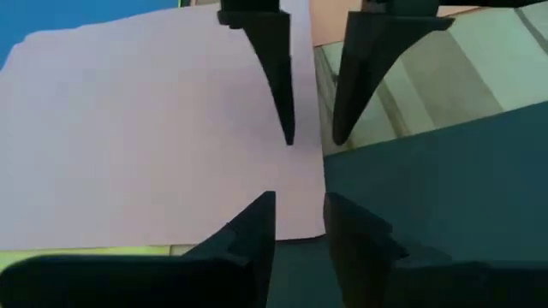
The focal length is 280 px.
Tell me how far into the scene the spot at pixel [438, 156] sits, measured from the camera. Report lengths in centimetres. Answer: 16.6
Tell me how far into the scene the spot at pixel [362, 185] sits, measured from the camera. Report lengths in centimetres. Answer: 16.6
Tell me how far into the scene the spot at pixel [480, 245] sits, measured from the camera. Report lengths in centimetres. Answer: 14.1
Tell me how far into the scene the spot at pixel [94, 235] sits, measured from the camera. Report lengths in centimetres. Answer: 18.1
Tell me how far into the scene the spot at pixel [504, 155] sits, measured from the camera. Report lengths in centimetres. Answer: 16.0
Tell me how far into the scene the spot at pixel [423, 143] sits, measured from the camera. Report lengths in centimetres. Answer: 17.2
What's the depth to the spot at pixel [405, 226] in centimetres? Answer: 15.1
